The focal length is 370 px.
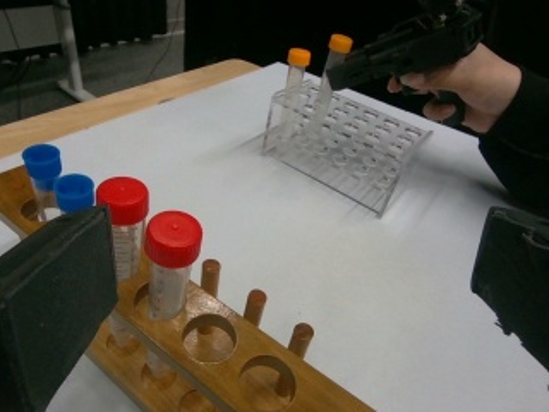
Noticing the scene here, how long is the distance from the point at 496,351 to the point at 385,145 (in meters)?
0.192

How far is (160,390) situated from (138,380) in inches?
0.55

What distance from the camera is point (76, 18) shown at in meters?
2.030

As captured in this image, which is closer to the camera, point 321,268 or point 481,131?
point 321,268

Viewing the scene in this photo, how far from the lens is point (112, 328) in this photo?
20.0cm

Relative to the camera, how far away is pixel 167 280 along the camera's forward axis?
0.471ft

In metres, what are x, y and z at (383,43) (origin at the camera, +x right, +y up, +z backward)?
(0.109, 0.163, -0.377)

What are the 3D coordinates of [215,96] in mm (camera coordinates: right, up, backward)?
(-86, 158, -538)

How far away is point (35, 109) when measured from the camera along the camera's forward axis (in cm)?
159.8

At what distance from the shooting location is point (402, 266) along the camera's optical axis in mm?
332

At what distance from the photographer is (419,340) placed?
275 mm

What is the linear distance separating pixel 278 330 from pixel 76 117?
1.288 feet

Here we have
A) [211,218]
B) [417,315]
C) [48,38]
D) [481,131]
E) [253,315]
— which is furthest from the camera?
[48,38]

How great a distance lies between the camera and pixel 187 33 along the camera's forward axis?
4.865 feet

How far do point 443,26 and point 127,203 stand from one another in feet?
1.055

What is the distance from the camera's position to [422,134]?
38.4 centimetres

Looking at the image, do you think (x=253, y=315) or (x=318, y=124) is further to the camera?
(x=318, y=124)

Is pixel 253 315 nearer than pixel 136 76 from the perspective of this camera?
Yes

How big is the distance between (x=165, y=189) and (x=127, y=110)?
0.213m

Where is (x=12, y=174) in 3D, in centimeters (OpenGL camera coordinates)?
(-15.6, 1.9, -21.5)

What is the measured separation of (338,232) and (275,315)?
11.5 centimetres

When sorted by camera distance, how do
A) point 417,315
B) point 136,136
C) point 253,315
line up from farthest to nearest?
point 136,136 > point 417,315 > point 253,315

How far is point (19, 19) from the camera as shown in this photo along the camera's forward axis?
142.8 centimetres
